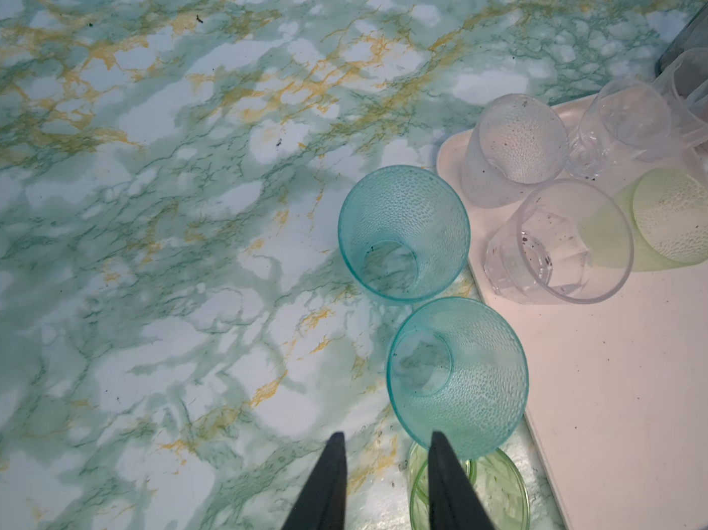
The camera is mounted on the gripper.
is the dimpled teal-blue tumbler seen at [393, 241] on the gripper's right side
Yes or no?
yes
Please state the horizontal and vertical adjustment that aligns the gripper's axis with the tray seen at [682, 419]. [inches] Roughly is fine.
right 10 in / down 7 in
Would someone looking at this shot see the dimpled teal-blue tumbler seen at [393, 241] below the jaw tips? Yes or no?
no
